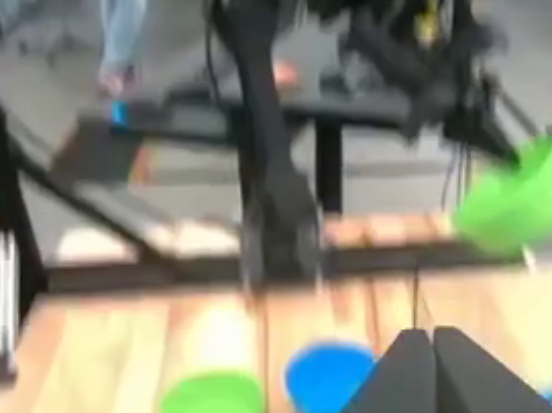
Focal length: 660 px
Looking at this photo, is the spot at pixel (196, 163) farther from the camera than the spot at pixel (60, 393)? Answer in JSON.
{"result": true}
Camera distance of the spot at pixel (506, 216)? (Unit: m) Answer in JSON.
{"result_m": 0.511}
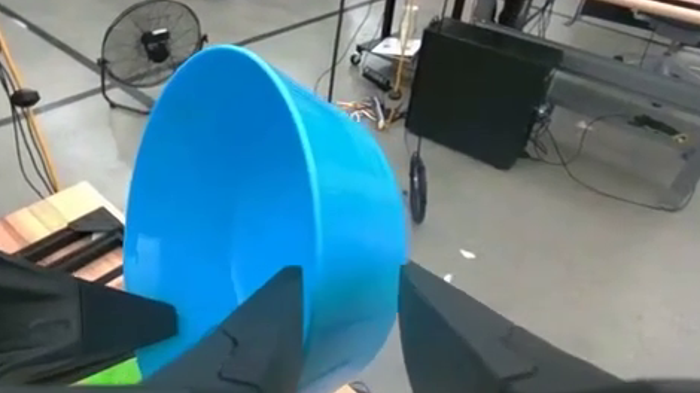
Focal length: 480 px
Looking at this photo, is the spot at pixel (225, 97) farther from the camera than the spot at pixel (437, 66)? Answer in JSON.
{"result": false}
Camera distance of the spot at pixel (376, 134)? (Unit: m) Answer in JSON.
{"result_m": 2.584}
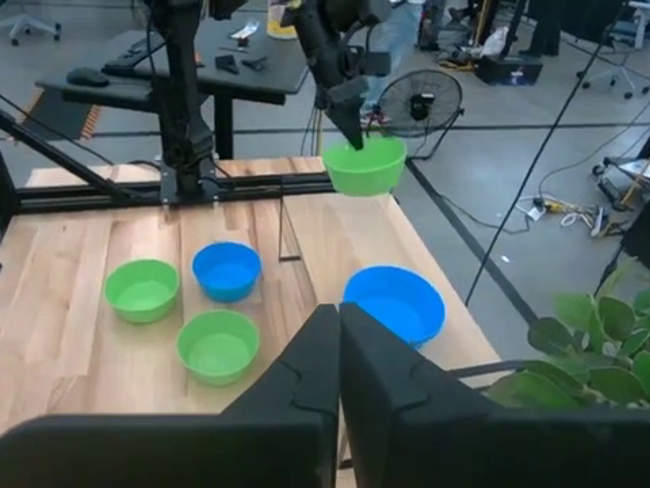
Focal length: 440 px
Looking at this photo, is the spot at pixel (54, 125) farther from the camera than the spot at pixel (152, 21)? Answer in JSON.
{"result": true}
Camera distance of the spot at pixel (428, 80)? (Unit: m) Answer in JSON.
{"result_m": 2.846}
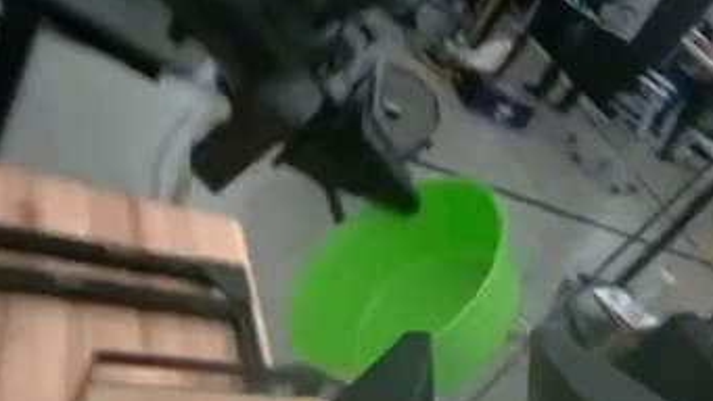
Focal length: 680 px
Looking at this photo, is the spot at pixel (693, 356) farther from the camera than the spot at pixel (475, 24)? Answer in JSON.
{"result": false}
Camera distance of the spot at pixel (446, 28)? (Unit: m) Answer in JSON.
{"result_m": 5.209}
